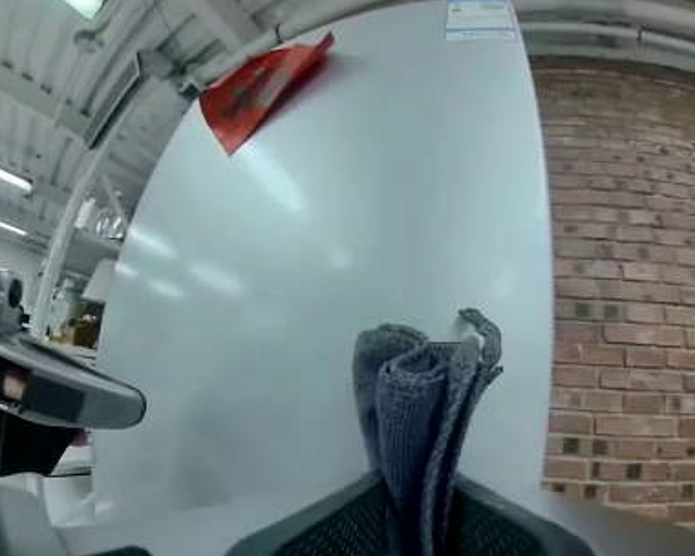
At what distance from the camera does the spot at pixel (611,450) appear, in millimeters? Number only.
373
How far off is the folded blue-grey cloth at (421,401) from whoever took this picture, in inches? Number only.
2.9
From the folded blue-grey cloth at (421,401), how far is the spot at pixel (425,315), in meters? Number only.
0.062
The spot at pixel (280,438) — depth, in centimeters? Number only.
14.3
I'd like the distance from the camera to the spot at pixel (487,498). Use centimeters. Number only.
5.5
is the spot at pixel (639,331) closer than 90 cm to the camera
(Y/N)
Y
